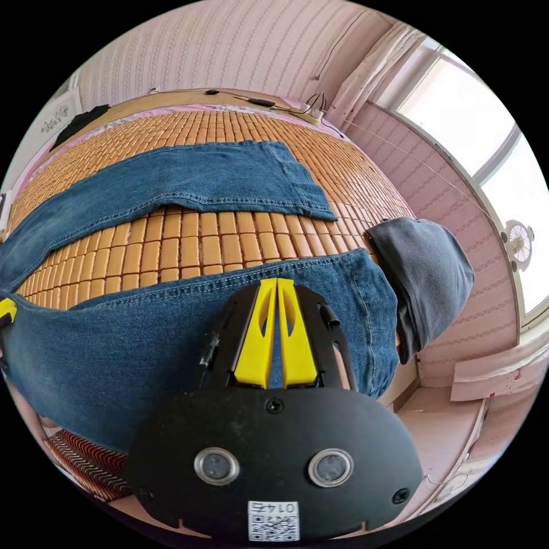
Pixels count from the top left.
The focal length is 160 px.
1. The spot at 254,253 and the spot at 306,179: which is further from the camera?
the spot at 306,179
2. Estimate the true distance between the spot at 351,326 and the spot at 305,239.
14.2 cm
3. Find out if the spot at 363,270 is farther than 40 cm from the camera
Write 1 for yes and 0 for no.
0
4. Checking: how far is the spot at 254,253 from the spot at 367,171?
65.0 cm
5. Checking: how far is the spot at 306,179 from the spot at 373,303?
27.8 cm
